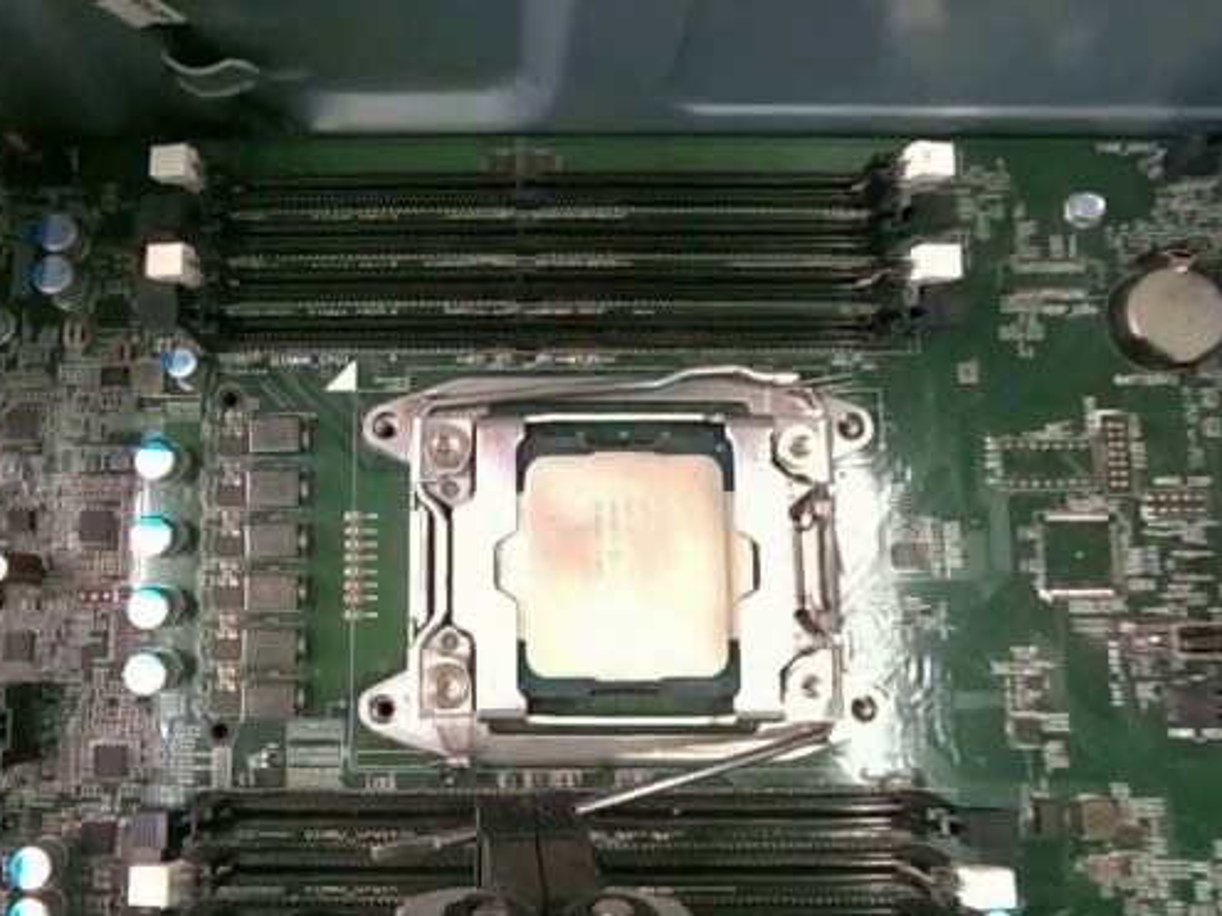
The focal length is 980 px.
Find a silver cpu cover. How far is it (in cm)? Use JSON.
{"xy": [643, 551], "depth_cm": 18.7}
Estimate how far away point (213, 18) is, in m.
0.173
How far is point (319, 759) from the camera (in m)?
0.191
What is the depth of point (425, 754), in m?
0.190
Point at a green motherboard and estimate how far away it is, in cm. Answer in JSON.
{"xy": [1050, 495], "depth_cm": 19.7}
